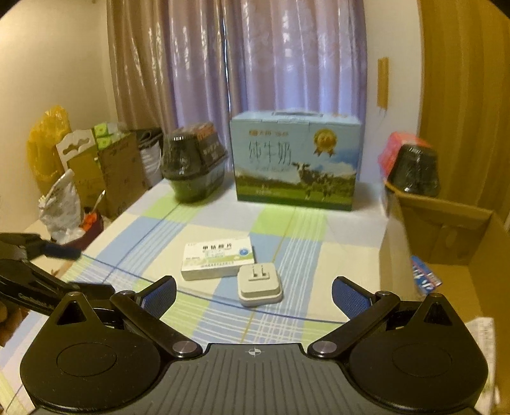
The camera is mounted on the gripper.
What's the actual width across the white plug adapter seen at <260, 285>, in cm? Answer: roughly 6.4 centimeters
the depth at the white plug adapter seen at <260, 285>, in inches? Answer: roughly 13.3 inches
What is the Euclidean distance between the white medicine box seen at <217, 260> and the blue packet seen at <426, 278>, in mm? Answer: roughly 344 millimeters
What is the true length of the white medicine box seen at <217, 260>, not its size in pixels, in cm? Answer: roughly 12.2 centimeters
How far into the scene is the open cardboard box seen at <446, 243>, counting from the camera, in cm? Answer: roughly 32.4 centimeters
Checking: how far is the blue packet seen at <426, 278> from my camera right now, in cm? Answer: roughly 29.7 centimeters
